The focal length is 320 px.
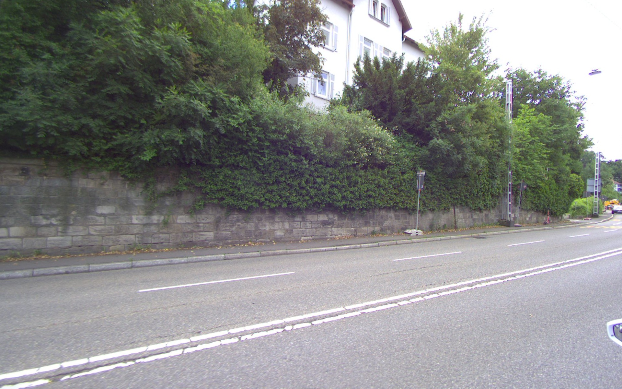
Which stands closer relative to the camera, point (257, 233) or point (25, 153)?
point (25, 153)

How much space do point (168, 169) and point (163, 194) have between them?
2.53ft

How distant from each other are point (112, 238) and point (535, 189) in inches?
1065

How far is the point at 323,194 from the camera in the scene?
12563mm

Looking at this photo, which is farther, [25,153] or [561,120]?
[561,120]

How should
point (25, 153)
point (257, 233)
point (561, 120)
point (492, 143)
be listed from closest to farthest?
point (25, 153) → point (257, 233) → point (492, 143) → point (561, 120)

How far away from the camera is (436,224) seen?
17.0 m

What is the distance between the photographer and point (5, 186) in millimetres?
8108

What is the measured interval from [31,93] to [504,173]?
2388 cm

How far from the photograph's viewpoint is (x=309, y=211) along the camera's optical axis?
41.7 ft

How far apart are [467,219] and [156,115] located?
17171mm

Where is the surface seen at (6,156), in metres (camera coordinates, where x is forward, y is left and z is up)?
(8.13, 7.81, 0.99)

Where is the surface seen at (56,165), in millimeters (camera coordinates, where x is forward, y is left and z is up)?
(8591, 6917, 820)

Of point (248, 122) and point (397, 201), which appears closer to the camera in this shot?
point (248, 122)

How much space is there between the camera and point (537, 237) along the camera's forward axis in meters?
13.5

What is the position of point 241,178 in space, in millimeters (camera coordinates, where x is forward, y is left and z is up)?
(10912, 2464, 613)

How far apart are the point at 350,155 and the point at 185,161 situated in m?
6.38

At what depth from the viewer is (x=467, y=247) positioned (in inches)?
429

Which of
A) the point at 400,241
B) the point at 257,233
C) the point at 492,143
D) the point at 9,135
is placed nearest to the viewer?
the point at 9,135

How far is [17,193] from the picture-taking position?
27.0 ft

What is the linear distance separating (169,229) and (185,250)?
33.4 inches

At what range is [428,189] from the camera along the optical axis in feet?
54.8

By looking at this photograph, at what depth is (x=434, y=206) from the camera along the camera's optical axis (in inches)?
664
